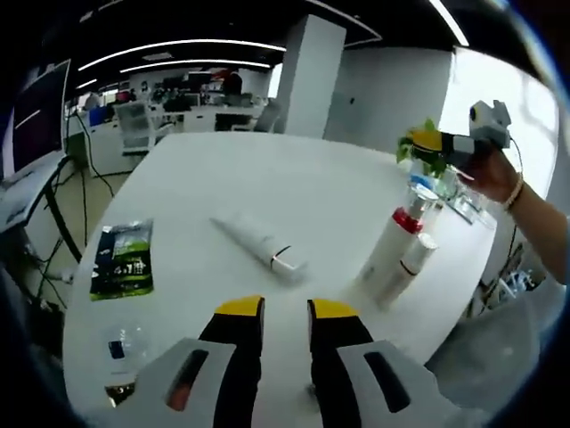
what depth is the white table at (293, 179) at 53.6 centimetres
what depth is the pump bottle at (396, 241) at 19.8 centimetres
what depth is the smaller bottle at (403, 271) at 19.0 centimetres
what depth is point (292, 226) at 35.1 centimetres
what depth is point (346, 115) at 314.9 centimetres
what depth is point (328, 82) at 247.2 centimetres
